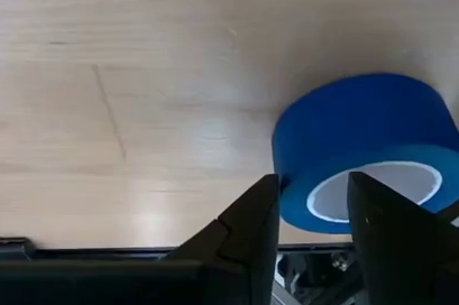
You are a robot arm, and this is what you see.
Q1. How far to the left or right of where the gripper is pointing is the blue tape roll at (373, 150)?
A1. 0.5 in to the right

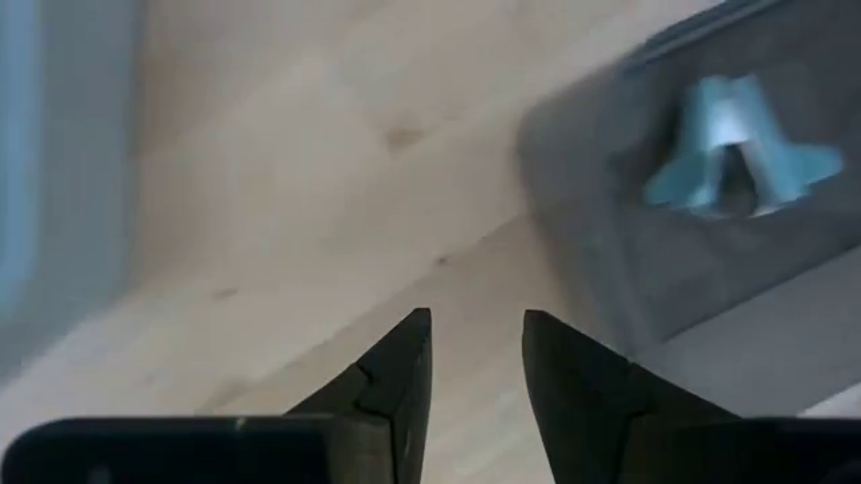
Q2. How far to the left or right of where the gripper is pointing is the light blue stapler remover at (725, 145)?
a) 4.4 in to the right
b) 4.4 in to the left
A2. a) 4.4 in to the right

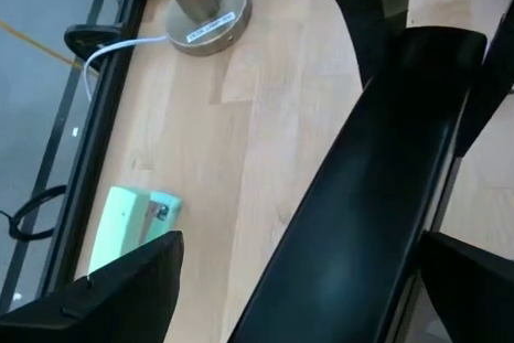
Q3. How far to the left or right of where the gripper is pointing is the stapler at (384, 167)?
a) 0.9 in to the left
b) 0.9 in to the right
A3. b) 0.9 in to the right

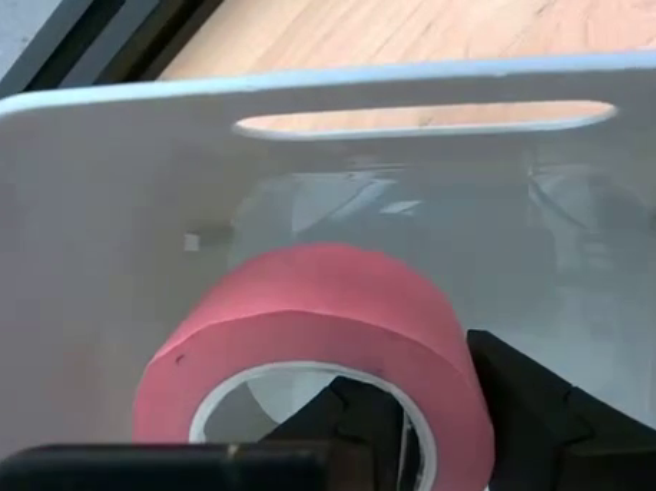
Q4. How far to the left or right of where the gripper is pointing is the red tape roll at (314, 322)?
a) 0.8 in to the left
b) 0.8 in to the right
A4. a) 0.8 in to the left

